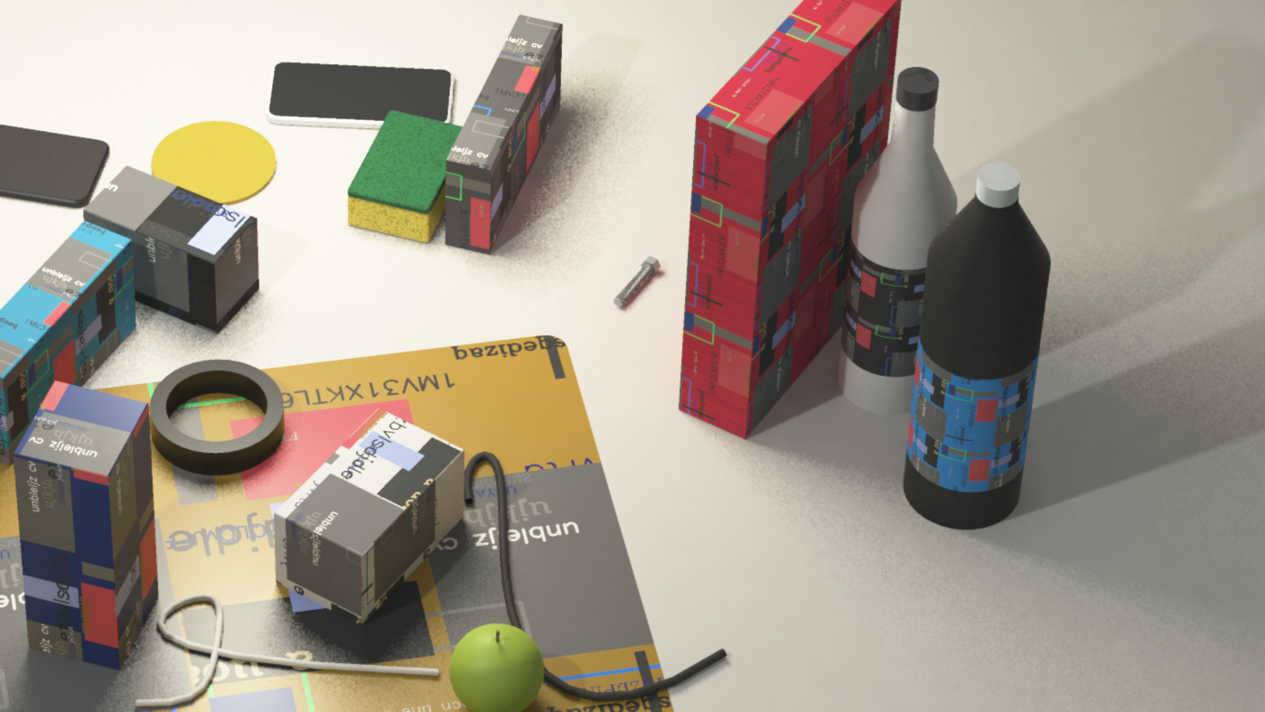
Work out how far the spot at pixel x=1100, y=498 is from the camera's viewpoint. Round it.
The camera is 3.5 meters from the spot at pixel x=1100, y=498.
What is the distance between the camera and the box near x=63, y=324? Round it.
Roughly 3.4 meters from the viewpoint.
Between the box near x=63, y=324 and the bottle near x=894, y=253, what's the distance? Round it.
The distance is about 0.6 meters.
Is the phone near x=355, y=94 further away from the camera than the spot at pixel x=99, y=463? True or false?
true
